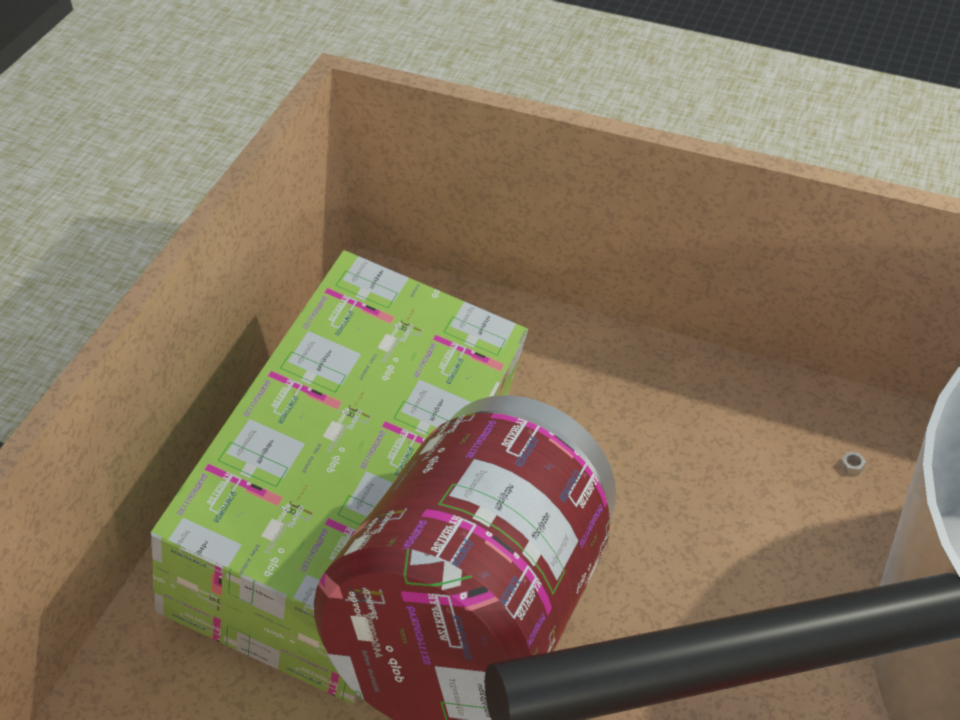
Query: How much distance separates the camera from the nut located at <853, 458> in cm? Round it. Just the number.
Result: 64
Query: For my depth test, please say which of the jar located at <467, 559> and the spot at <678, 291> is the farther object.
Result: spot at <678, 291>
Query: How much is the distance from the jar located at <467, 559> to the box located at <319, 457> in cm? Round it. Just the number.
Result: 13
